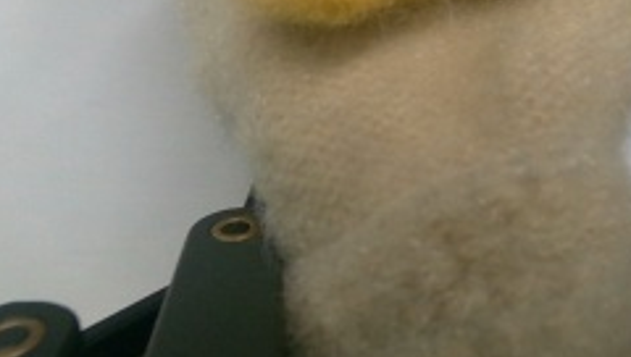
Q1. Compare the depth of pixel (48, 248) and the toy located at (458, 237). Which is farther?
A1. Pixel (48, 248), by depth.

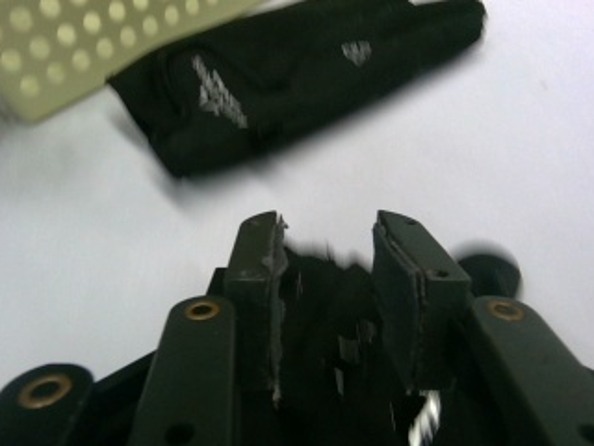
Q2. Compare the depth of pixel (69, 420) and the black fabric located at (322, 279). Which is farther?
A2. The black fabric located at (322, 279), by depth.

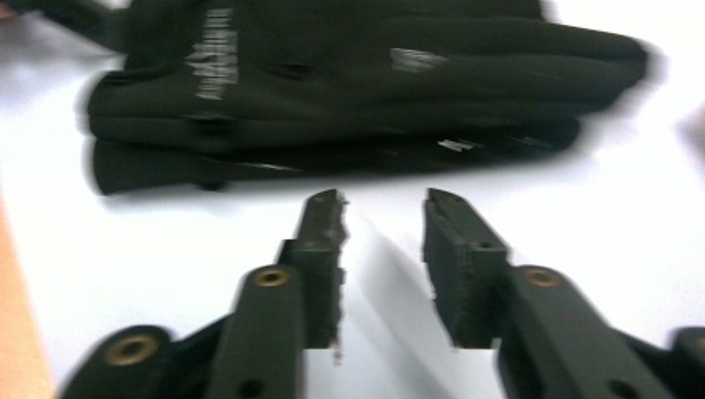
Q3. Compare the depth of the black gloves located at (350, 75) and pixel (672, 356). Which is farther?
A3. The black gloves located at (350, 75), by depth.

